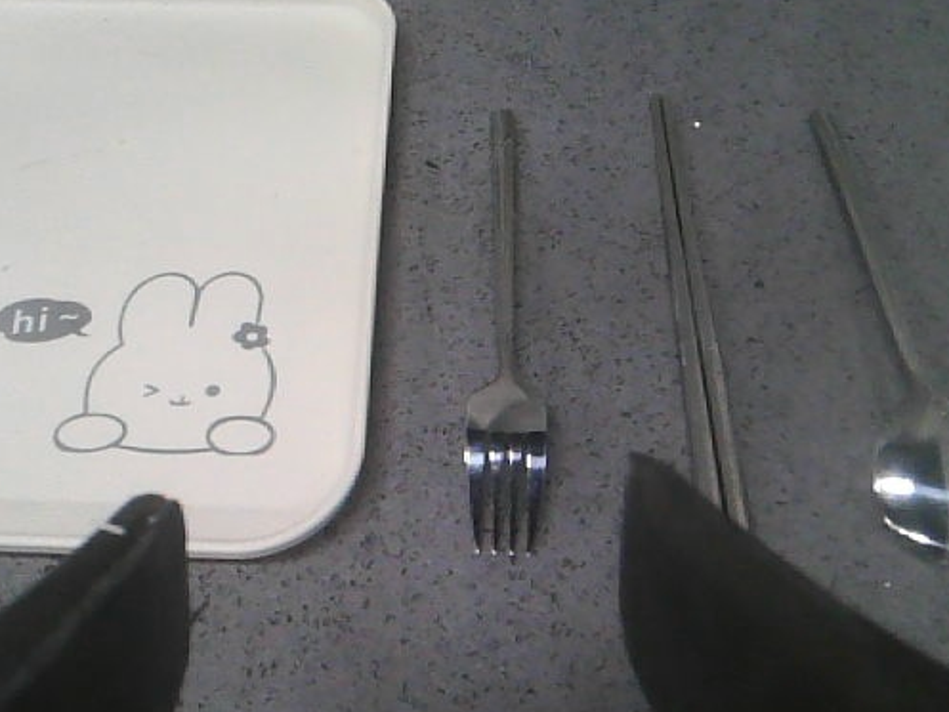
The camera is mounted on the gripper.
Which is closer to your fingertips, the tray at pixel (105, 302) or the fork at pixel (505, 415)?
The fork.
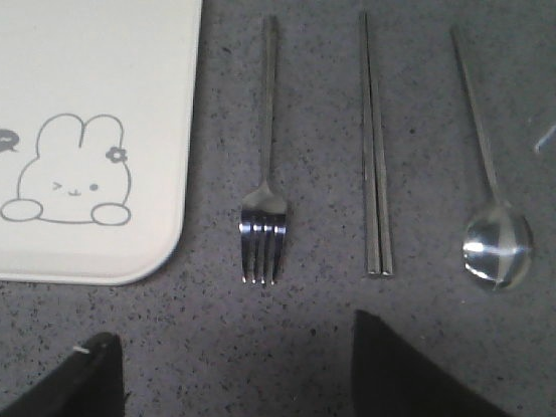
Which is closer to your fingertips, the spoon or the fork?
The fork.
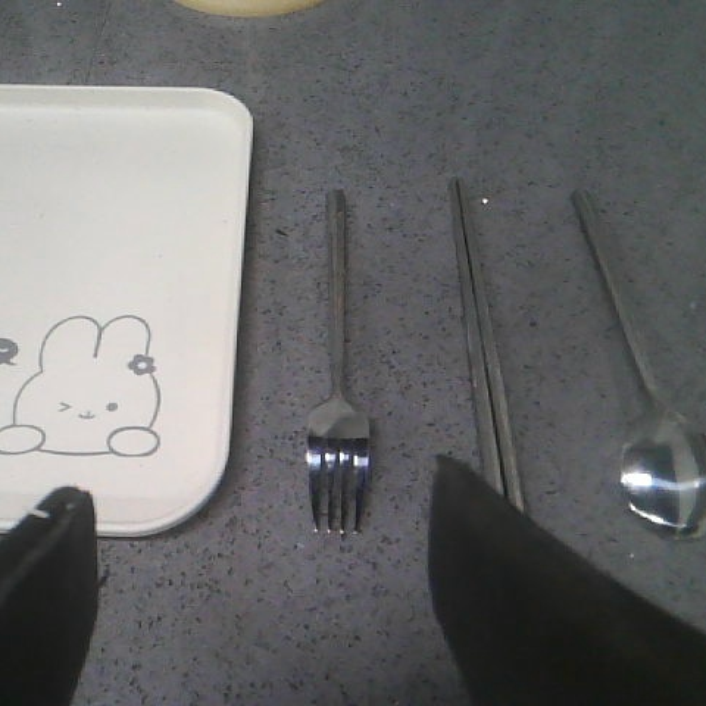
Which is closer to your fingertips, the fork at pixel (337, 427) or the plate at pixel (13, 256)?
The fork.
